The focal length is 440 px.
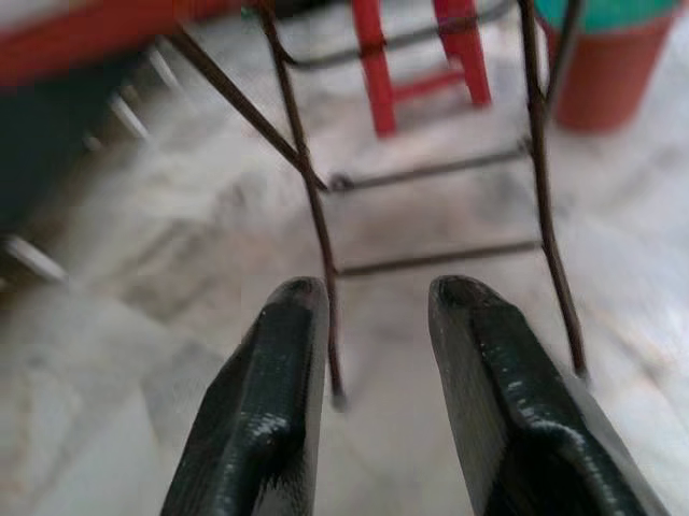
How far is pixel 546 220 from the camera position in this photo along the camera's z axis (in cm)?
73.7

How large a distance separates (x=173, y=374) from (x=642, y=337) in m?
0.91

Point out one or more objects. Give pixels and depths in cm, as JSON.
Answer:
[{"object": "bin", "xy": [603, 60], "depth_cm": 88.5}, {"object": "red stool", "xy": [376, 77], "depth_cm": 112.5}]

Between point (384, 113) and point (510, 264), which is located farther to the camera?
point (384, 113)

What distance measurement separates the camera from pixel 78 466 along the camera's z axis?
0.89m

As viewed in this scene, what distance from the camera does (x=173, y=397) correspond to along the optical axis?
0.92 metres

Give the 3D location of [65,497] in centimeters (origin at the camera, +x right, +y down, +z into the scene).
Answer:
(-55.9, 47.6, 86.0)

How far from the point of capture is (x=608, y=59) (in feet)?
2.89

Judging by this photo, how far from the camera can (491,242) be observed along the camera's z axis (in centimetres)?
89.7

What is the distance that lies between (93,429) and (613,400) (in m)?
1.00

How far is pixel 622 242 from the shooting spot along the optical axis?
83.9cm

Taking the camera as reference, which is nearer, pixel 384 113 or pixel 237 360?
pixel 237 360

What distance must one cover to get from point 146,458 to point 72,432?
22.0 cm

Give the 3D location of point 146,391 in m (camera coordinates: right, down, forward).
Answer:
(-0.439, 0.296, 0.948)

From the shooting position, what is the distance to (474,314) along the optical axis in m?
0.07

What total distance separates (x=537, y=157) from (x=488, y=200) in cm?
25.6

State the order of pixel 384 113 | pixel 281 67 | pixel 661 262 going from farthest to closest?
1. pixel 384 113
2. pixel 661 262
3. pixel 281 67

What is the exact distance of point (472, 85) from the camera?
3.893 ft
